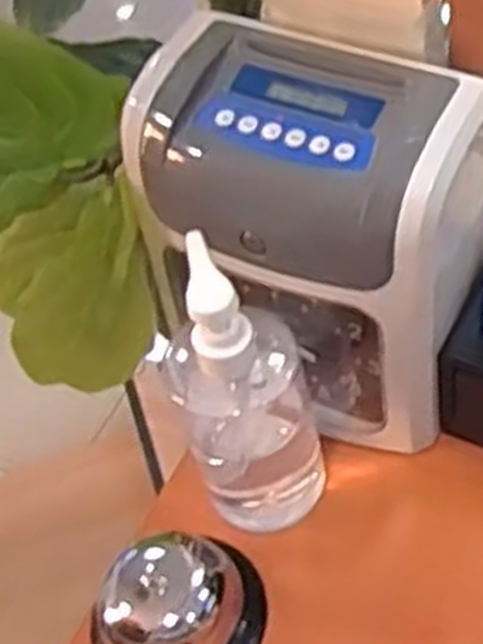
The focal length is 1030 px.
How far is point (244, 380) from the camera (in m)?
0.528
